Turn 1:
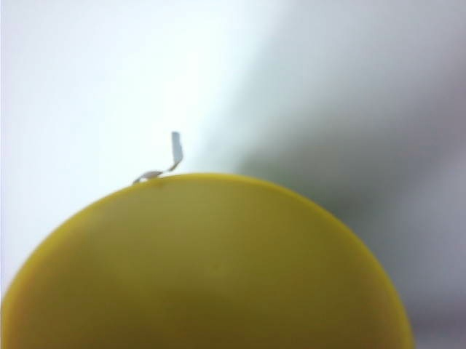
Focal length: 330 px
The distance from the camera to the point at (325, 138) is 102 mm.
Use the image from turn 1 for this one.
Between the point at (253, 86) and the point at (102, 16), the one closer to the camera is the point at (253, 86).
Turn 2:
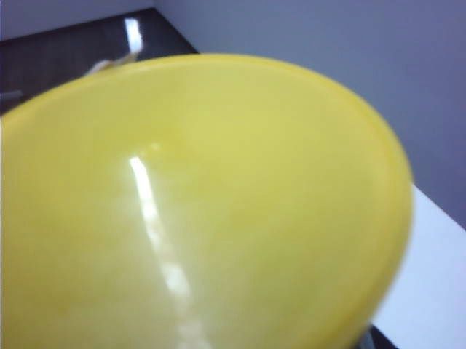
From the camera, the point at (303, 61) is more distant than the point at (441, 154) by 357 mm.
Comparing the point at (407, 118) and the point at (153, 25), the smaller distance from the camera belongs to the point at (407, 118).
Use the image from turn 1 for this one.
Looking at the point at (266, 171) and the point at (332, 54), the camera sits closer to the point at (332, 54).
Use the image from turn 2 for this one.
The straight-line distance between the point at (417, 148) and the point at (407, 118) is 73 mm.
